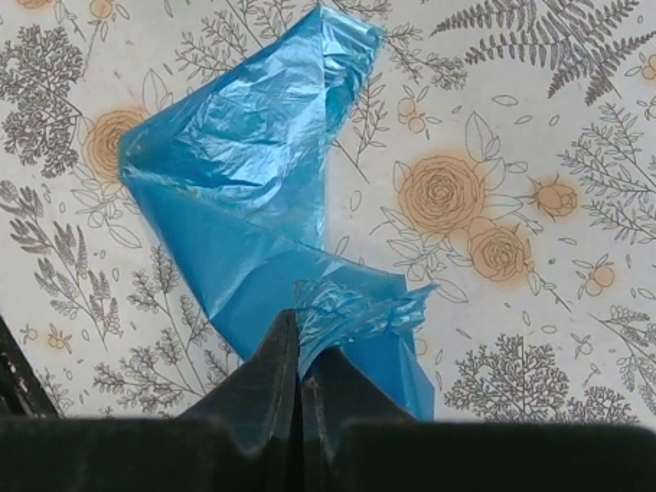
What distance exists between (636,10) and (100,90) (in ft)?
0.92

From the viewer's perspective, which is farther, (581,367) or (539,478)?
(581,367)

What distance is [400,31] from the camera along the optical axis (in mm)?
294

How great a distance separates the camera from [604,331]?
283mm

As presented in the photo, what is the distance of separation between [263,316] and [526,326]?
0.14m

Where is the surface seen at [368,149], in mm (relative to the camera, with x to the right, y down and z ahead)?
(20, -50, 293)

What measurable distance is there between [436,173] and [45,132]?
0.21m

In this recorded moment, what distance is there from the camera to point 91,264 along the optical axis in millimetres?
300

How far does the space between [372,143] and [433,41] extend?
0.200ft

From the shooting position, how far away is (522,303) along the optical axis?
0.937ft

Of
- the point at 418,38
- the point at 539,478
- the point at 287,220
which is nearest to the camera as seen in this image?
the point at 539,478

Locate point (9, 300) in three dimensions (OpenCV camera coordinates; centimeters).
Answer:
(-17.5, 3.0, 30.2)

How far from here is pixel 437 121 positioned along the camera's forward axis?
0.956ft

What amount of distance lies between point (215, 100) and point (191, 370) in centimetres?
13.9

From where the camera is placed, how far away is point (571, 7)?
0.29m

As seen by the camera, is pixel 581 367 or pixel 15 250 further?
pixel 15 250

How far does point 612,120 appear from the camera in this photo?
0.939 ft

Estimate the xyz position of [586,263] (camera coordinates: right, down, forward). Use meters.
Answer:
(0.128, 0.009, 0.284)

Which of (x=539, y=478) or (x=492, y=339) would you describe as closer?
(x=539, y=478)

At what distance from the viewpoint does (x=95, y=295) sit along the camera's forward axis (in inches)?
11.78

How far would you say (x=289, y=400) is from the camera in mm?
87

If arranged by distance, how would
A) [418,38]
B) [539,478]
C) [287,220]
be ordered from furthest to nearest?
1. [418,38]
2. [287,220]
3. [539,478]

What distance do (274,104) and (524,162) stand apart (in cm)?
12.8
